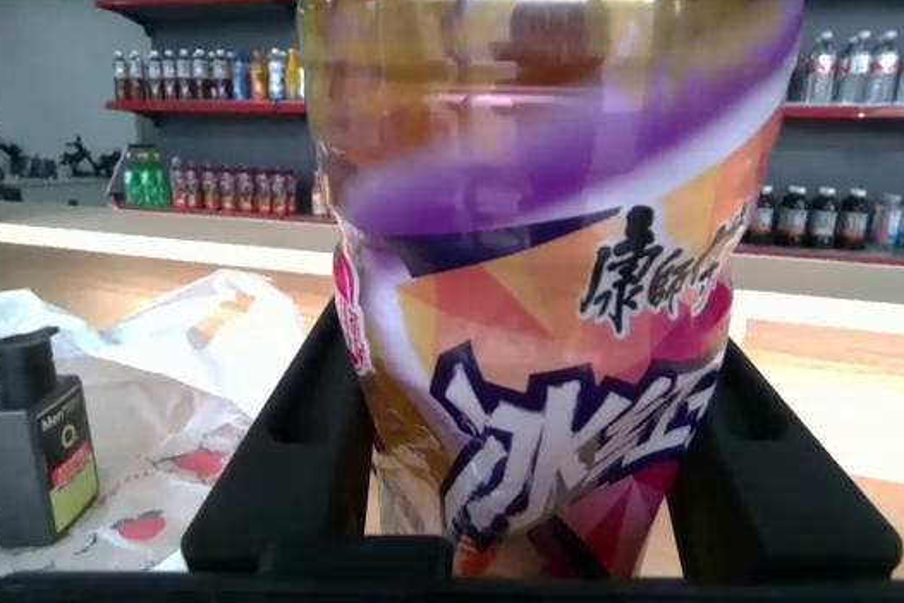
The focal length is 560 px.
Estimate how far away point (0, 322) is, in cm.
39.3
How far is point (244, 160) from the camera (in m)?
2.265
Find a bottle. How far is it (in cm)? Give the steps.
Location: (31, 428)
Opposite edges: (12, 338), (55, 541)
Span in pixels = √((55 − 12)² + (541 − 338)²) = 208 px
Real span ≈ 14.1 cm
Depth = focal length × real span ÷ span in pixels = 560 × 14.1 ÷ 208 = 38.0 cm
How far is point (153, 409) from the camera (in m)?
0.523
